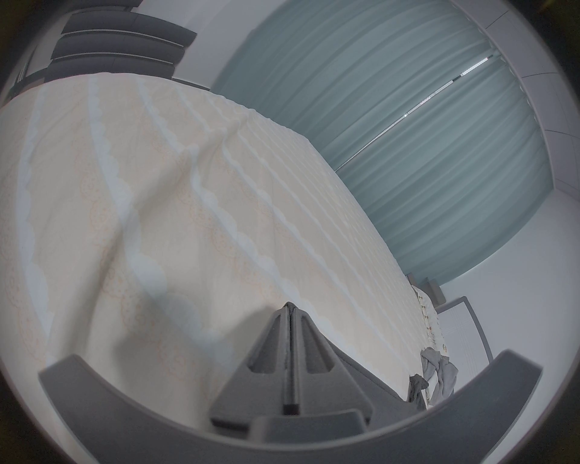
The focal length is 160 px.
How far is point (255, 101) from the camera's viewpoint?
121.9cm

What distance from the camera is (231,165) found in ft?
0.614

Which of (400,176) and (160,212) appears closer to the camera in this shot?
(160,212)

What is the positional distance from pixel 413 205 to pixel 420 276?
834 mm

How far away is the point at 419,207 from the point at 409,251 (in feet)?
1.425

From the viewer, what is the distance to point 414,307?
2.402ft

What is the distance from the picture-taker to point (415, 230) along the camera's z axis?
3.799ft

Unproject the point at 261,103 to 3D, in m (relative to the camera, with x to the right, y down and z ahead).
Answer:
(-0.265, -1.210, 1.210)

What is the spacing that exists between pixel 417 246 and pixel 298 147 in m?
1.396

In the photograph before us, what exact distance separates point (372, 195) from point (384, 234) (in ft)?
1.206

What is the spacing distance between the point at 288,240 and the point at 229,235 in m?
0.076

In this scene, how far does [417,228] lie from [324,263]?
142.2 centimetres

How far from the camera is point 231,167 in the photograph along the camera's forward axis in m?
0.185

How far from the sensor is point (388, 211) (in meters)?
1.178

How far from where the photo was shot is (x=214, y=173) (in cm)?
15.6

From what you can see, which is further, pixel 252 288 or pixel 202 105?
pixel 202 105

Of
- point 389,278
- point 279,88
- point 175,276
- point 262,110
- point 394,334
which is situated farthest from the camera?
point 262,110

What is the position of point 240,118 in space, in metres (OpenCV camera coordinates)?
(-0.114, -0.264, 0.307)

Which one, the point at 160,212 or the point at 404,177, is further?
the point at 404,177

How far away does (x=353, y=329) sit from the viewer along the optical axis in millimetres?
182

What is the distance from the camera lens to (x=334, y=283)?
0.209 m

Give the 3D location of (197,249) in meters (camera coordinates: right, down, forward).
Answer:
(-0.066, 0.012, 0.102)

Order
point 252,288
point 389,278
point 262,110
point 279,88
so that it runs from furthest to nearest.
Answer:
1. point 262,110
2. point 279,88
3. point 389,278
4. point 252,288
